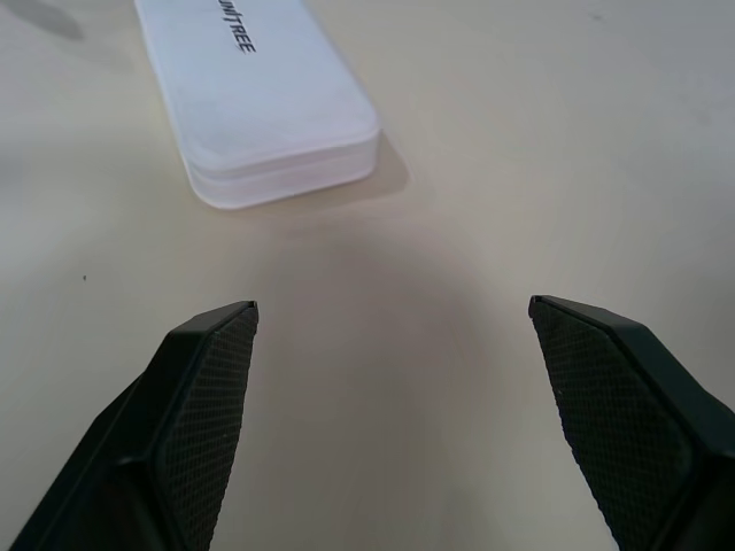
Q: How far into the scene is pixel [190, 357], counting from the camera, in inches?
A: approx. 2.7 in
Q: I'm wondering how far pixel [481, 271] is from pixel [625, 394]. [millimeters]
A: approx. 103 mm
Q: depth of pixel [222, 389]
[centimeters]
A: approx. 7.7 cm
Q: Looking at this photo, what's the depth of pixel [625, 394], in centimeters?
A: approx. 6.8 cm
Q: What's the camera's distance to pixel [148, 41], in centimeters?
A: approx. 17.5 cm
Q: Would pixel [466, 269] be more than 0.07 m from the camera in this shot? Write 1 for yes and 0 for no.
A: 1
